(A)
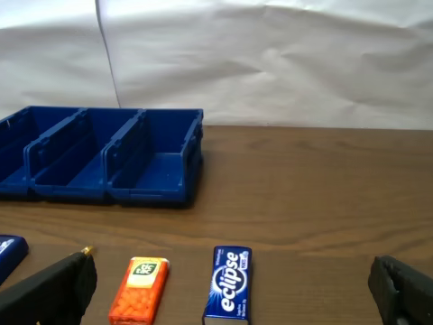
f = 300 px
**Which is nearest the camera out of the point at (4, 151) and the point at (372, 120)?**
the point at (4, 151)

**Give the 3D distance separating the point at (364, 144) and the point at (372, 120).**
about 7.8 centimeters

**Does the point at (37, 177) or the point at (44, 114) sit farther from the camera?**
the point at (44, 114)

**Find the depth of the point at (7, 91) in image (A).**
about 65.1 centimeters

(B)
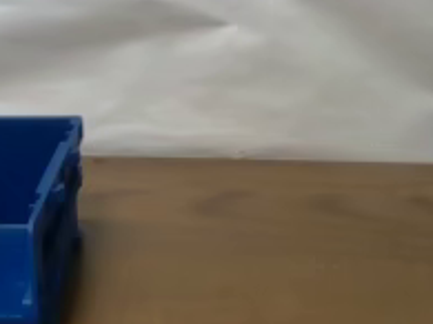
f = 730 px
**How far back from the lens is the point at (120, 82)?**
about 58.9 centimeters

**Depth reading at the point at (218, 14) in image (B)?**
about 56.7 centimeters

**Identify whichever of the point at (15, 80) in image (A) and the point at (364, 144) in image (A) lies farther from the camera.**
the point at (15, 80) in image (A)

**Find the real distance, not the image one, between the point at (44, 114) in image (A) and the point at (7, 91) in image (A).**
about 22.1 centimeters

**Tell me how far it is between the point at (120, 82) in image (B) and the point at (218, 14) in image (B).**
about 9.4 centimeters

